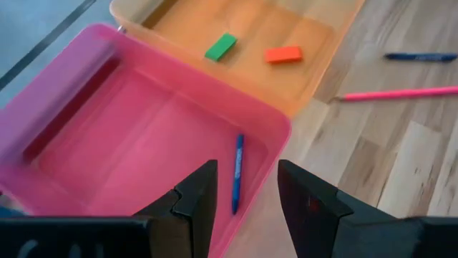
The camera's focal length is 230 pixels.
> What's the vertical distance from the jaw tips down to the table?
14.9 centimetres
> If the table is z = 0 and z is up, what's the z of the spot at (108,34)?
5.4 centimetres
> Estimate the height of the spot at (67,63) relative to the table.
5.4 centimetres
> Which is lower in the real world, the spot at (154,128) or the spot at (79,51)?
the spot at (154,128)
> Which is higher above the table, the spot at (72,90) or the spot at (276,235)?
the spot at (72,90)
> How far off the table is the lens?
25.8 centimetres
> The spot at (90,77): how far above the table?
1.9 centimetres
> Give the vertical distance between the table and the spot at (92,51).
4.3 centimetres
